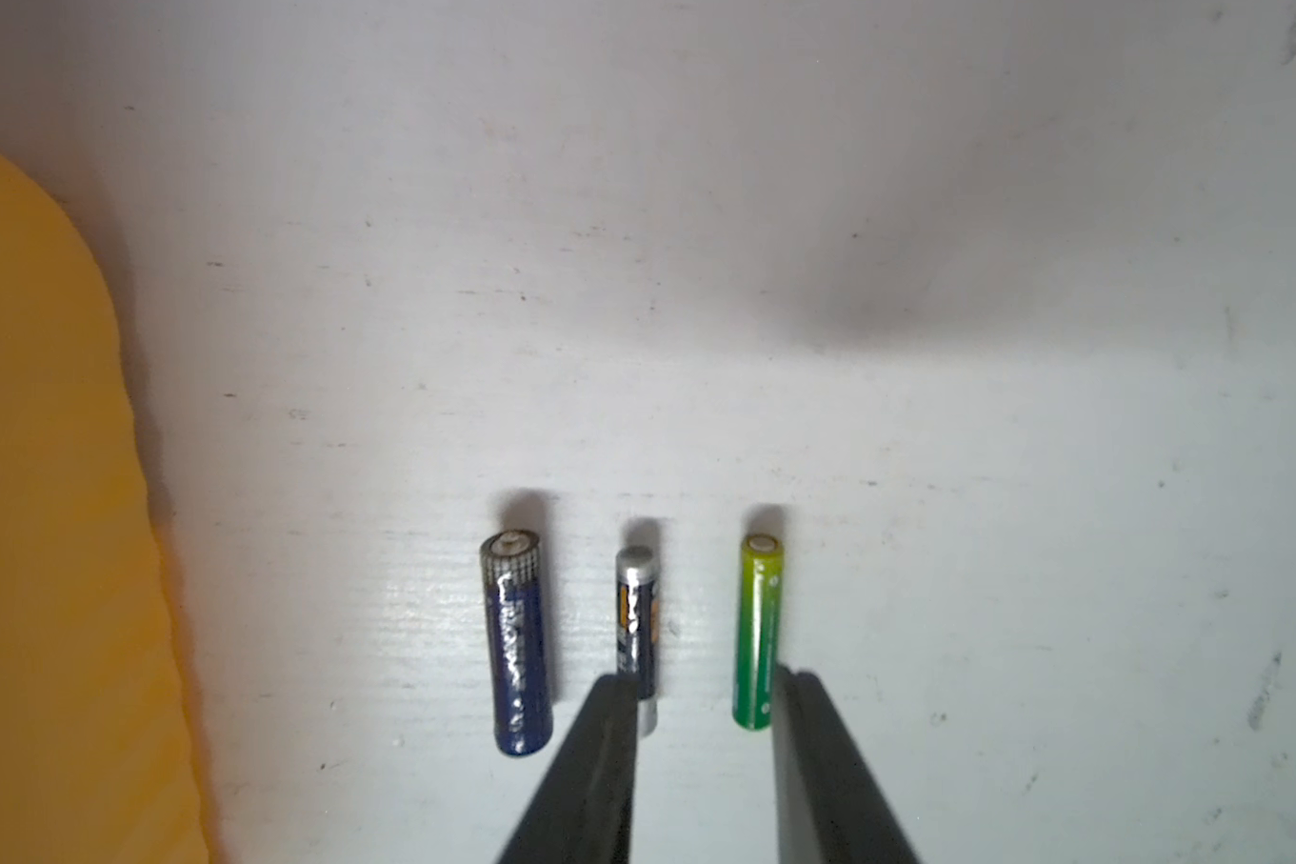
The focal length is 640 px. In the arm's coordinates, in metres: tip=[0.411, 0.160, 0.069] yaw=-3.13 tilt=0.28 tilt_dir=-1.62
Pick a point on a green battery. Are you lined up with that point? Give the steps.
Green battery: at (759, 625)
Spot straight below the gripper: (695, 529)
Gap right in the picture ≈ 0.015 m
Gap up in the picture ≈ -0.018 m
Picture right, in the arm's axes = (cos(yaw), sin(yaw)) = (cos(-3.13), sin(-3.13)) = (-1.000, -0.012)
Picture up, in the arm's axes = (-sin(yaw), cos(yaw)) = (0.012, -1.000)
Move = gap right · picture right + gap up · picture up = 0.015 · (-1.000, -0.012) + (-0.018) · (0.012, -1.000) = (-0.015, 0.018) m
Target = tip + move = (0.411, 0.160) + (-0.015, 0.018) = (0.396, 0.178) m
Length of the move = √((-0.015)² + 0.018²) = 0.023 m
Lined up (within 0.02 m)? 0.023 ≥ 0.02, so no
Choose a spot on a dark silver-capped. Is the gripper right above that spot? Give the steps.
Dark silver-capped: at (639, 615)
Spot straight below the gripper: (695, 529)
Gap right in the picture ≈ -0.012 m
Gap up in the picture ≈ -0.016 m
Picture right, in the arm's axes = (cos(yaw), sin(yaw)) = (cos(-3.13), sin(-3.13)) = (-1.000, -0.012)
Picture up, in the arm's axes = (-sin(yaw), cos(yaw)) = (0.012, -1.000)
Move = gap right · picture right + gap up · picture up = -0.012 · (-1.000, -0.012) + (-0.016) · (0.012, -1.000) = (0.012, 0.016) m
Target = tip + move = (0.411, 0.160) + (0.012, 0.016) = (0.423, 0.176) m
Length of the move = √(0.012² + 0.016²) = 0.02000 m
Lined up (within 0.02 m)? 0.02000 ≥ 0.02, so no
